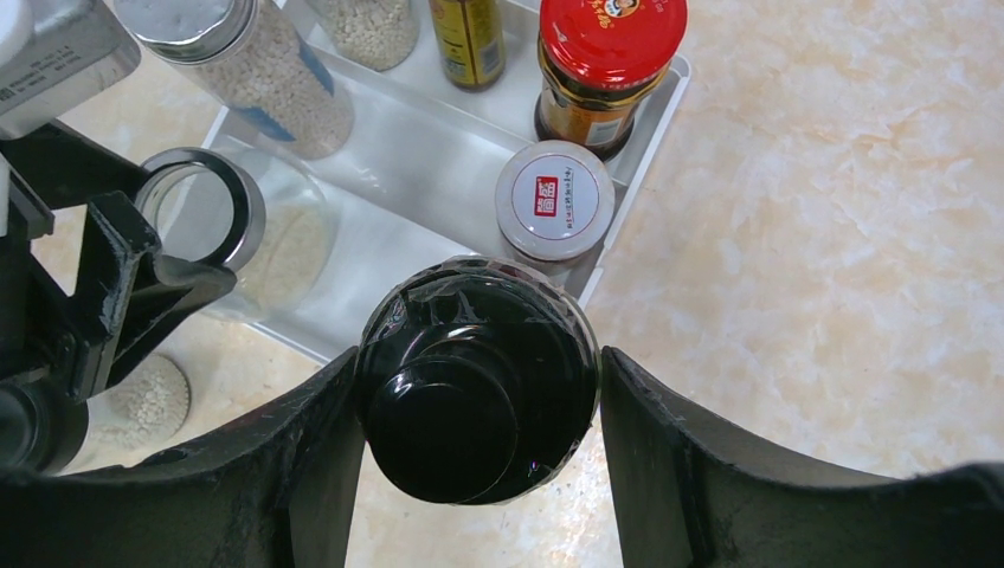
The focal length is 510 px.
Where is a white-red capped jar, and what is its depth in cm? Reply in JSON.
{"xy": [553, 199], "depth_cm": 26.2}
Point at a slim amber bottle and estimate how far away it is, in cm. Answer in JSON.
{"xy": [470, 36], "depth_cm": 29.9}
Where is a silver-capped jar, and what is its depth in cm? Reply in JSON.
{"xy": [237, 59], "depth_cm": 24.0}
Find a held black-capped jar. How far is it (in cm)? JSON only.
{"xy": [456, 408], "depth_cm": 9.5}
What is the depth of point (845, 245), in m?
0.35
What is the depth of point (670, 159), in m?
0.36
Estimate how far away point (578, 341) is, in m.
0.12
